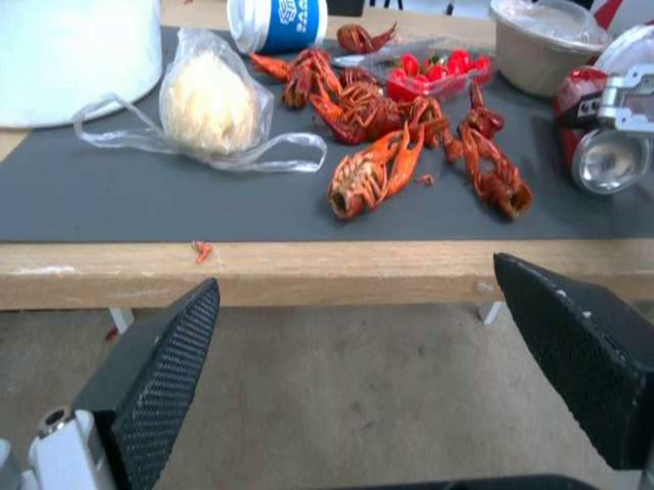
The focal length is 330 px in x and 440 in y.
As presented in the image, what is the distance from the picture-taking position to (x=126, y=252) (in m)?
0.212

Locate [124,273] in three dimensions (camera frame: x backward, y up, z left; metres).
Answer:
(-0.203, -0.010, 0.123)

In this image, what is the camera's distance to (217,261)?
214 millimetres

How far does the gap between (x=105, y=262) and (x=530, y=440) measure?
1.185 m

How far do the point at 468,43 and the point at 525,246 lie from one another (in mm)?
466

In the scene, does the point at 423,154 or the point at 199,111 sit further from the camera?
the point at 423,154

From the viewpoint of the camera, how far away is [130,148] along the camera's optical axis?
0.919ft

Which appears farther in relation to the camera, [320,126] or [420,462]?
[420,462]

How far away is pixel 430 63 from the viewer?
407mm

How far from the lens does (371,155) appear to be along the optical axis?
0.924 ft

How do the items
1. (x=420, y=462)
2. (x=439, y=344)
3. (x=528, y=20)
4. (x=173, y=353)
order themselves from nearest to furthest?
(x=173, y=353) < (x=528, y=20) < (x=420, y=462) < (x=439, y=344)

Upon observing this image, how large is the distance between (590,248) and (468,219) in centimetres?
9.4

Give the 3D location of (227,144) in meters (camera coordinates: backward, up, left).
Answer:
(-0.265, 0.064, 0.078)

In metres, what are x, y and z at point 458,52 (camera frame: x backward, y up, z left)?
(-0.442, 0.200, -0.177)

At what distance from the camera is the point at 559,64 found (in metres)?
0.414

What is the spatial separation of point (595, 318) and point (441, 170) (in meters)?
0.235

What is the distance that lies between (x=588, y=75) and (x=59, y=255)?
500 millimetres

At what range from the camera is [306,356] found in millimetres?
1073

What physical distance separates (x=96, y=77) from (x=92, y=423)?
11.74 inches

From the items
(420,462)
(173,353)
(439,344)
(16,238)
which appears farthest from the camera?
(439,344)

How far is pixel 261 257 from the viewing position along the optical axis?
0.717 ft

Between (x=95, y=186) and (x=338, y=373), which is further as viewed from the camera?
(x=338, y=373)

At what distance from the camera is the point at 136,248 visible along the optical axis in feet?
0.704
